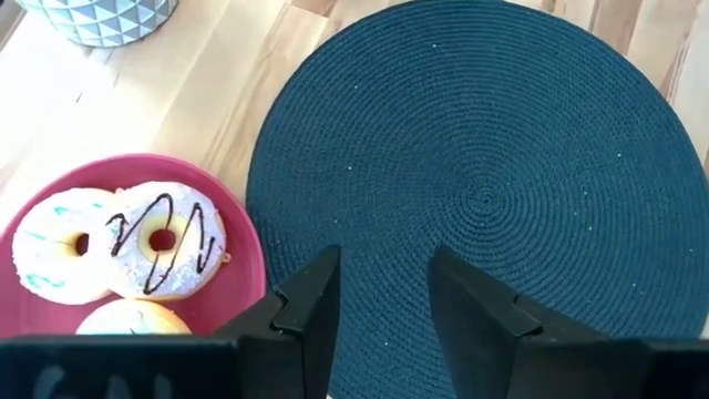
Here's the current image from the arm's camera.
depth reading for the black mat at (486, 200) = 30 centimeters
the red plate at (239, 222) range from camera = 27 centimeters
the surface at (27, 293) distance to camera = 26 centimeters
the surface at (485, 203) distance to camera = 29 centimeters
line length the surface at (121, 238) to the black mat at (486, 200) = 27 centimeters
